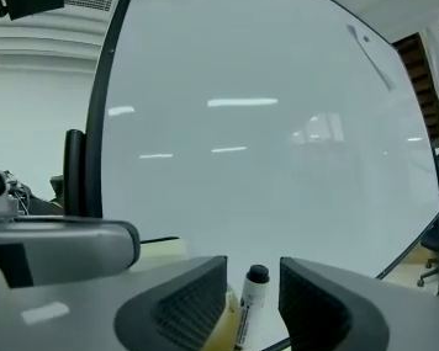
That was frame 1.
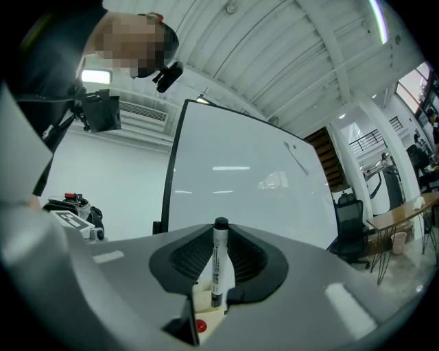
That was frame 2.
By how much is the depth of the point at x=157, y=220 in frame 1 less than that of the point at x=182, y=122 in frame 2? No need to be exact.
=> 199mm
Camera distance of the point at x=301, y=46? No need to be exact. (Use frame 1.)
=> 325mm
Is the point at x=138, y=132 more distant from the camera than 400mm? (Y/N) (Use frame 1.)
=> N
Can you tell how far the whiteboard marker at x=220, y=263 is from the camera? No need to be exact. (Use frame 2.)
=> 101mm
